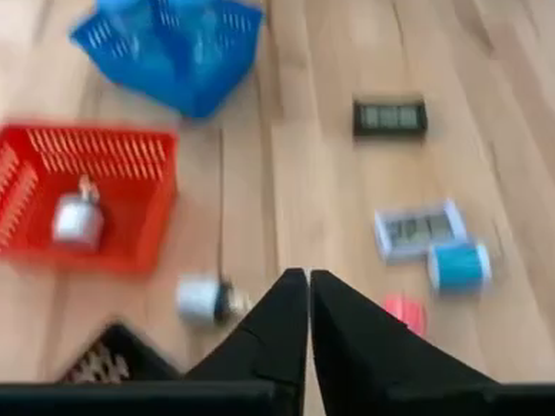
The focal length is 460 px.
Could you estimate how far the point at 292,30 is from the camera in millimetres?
584

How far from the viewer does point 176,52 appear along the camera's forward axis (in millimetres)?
458

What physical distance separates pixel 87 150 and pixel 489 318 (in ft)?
1.235

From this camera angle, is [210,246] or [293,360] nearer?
[293,360]

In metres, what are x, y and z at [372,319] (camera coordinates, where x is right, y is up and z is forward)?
(0.016, -0.019, 0.078)

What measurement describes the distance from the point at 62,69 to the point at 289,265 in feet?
1.283

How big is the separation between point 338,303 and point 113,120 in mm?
479

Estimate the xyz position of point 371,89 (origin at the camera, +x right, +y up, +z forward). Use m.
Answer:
(0.104, 0.133, 0.521)

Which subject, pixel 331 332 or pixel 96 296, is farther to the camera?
pixel 96 296

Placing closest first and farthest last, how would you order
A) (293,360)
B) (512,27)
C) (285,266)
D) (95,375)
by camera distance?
(293,360)
(95,375)
(285,266)
(512,27)

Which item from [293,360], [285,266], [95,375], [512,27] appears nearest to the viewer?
[293,360]

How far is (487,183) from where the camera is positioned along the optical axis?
44.5 centimetres

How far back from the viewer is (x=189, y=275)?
0.399 metres

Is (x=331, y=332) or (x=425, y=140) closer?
(x=331, y=332)

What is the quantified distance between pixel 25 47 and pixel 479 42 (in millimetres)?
575

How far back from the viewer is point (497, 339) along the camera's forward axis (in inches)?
14.13

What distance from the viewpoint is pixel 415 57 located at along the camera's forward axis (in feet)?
1.798

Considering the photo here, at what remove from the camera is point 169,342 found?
367mm

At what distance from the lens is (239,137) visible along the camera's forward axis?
19.10 inches

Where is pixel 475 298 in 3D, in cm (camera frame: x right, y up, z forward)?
(16.0, -7.3, 37.8)

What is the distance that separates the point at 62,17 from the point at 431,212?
54.9 cm

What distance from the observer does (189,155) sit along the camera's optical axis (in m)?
0.475

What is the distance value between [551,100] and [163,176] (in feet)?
1.364
